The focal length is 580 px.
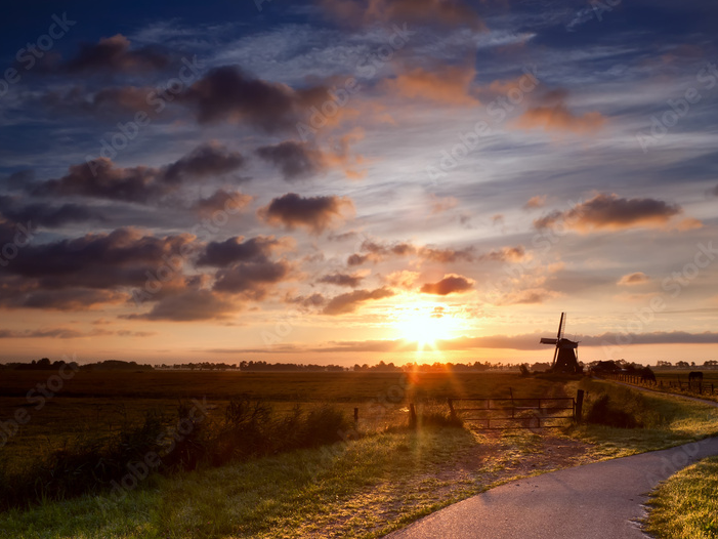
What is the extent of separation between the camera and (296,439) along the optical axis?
64.3ft

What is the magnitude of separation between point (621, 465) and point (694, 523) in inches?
260

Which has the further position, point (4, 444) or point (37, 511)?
point (4, 444)

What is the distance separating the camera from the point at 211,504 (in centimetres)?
1213

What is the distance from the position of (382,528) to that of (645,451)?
12.1 metres

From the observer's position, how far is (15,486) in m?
13.3

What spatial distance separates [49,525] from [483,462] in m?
11.2

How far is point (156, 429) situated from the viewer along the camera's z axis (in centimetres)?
1597

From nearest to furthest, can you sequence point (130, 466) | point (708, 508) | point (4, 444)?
point (708, 508)
point (130, 466)
point (4, 444)

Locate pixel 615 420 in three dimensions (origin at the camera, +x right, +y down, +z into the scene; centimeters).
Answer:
(1317, 782, 2845)

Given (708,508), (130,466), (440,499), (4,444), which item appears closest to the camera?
(708,508)

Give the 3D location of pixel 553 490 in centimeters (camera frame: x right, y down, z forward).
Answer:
(432, 491, 1234)

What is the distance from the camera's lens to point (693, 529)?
28.1ft

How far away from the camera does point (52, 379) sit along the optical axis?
82.6 metres

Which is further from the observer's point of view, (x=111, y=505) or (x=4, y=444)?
(x=4, y=444)

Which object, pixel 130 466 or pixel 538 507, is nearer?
pixel 538 507

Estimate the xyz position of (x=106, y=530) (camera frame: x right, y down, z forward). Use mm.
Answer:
(-4383, 4586, 10475)

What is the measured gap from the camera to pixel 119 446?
15145mm

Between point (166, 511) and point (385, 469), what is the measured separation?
20.6ft

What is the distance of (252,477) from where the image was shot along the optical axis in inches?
590

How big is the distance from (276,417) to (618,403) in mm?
34000

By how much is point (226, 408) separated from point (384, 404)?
130 ft

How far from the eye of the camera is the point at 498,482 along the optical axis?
13.7m
